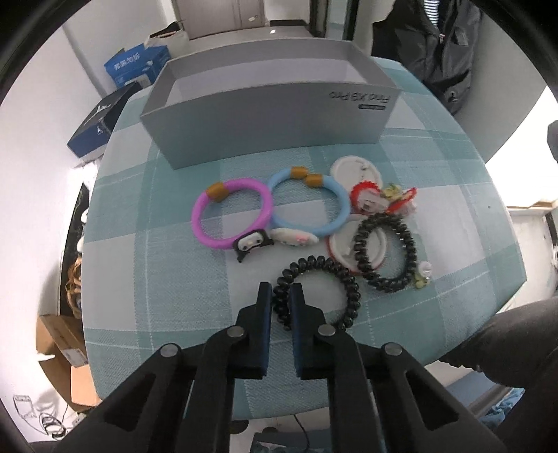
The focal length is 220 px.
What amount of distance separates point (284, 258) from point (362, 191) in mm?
68

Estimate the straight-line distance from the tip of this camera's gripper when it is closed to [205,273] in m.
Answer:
0.049

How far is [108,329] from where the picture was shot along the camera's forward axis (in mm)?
115

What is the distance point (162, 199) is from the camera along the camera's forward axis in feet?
0.493

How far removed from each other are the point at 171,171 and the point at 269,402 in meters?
0.186

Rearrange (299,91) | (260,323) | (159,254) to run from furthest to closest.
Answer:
1. (159,254)
2. (299,91)
3. (260,323)

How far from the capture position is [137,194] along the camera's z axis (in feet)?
0.501

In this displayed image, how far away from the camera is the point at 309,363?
62mm

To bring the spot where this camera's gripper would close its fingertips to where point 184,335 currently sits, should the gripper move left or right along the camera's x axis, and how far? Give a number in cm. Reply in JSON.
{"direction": "left", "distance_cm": 6.0}

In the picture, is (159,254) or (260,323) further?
(159,254)

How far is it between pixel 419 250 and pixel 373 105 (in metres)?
0.110

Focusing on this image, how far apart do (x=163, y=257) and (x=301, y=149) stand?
0.133 metres

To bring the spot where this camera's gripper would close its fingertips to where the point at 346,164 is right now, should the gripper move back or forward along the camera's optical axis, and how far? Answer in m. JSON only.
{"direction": "forward", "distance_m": 0.023}

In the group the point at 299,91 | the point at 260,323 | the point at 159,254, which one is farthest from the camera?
the point at 159,254

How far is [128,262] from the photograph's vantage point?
0.133m

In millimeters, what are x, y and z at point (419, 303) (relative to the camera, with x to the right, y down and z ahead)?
(97, 45, 120)

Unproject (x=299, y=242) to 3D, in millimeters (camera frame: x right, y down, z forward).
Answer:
(12, 2, 127)

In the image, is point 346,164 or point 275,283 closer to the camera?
point 275,283

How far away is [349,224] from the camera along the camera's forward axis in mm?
139

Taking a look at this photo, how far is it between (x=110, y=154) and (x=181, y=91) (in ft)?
0.344

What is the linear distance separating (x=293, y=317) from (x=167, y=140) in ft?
0.459

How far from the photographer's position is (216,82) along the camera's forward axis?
0.557 ft

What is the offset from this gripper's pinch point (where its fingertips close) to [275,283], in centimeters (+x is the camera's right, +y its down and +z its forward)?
(-0.2, -0.7, -0.1)

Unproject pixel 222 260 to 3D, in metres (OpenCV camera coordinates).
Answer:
(-0.036, 0.015, 0.135)

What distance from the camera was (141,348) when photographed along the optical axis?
113 mm

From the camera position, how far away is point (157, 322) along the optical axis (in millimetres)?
120
